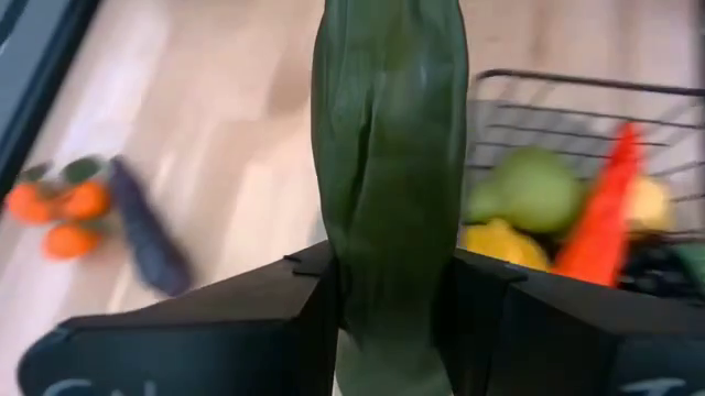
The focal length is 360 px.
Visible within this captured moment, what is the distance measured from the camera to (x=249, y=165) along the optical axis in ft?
1.250

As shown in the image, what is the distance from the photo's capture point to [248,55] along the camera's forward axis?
16.46 inches

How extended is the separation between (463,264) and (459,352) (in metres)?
0.021

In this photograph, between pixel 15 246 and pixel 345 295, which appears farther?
pixel 15 246

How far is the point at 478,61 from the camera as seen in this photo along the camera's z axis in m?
0.412

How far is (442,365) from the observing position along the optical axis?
96 millimetres

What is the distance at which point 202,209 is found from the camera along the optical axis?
0.368 metres

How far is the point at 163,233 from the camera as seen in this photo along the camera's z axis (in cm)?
33.9

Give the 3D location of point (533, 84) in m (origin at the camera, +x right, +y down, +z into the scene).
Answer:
(0.202, -0.134, 0.402)

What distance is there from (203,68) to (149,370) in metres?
0.442

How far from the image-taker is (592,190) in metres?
0.291

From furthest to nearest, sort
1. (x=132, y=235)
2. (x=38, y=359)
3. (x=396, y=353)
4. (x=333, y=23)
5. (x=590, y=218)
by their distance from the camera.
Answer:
(x=132, y=235)
(x=590, y=218)
(x=396, y=353)
(x=333, y=23)
(x=38, y=359)

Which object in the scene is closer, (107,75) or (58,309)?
(58,309)

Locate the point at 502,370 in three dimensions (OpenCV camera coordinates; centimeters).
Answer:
(2.7, 3.0, 6.4)

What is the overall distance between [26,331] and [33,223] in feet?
0.351

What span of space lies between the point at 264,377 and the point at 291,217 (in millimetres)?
328

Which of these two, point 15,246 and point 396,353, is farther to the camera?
point 15,246

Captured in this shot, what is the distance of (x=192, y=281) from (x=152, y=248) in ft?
0.154

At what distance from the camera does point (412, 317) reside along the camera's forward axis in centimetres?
9.0

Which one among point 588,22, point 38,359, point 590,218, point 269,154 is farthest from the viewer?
point 588,22

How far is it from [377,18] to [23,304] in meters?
0.450

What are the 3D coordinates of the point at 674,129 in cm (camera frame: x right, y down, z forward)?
(34.7, -7.9, 38.4)

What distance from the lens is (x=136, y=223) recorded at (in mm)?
338
